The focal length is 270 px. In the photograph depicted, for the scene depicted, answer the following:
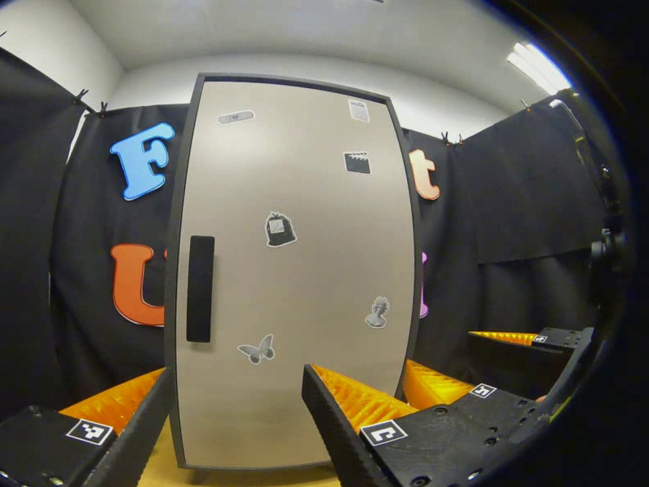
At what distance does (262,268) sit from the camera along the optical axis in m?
0.35

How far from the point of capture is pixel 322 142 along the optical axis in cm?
41.7

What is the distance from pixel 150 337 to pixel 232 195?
2.119 ft

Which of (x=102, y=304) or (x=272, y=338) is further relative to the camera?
(x=102, y=304)

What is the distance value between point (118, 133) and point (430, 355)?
1709 millimetres

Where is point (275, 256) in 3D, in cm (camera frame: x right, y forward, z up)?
(-6.8, 35.7, -2.1)

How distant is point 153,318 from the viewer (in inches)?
25.52

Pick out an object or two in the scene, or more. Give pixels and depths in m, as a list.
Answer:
- dark vertical handle (200, 287): 0.291 m
- tall cabinet (289, 285): 0.358 m

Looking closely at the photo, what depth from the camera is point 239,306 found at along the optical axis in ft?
1.08

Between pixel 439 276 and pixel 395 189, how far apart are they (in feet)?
2.49

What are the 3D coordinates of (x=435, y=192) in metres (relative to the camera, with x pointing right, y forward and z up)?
(0.538, 1.136, 0.264)

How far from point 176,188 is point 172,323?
222mm

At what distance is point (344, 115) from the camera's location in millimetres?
448

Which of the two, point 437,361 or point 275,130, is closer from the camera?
point 275,130

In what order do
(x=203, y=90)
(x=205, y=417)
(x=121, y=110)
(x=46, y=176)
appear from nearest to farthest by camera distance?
(x=205, y=417) < (x=203, y=90) < (x=46, y=176) < (x=121, y=110)

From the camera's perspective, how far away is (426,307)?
3.304 feet

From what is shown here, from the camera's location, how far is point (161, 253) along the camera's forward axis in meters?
0.71

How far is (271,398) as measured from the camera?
0.32 metres
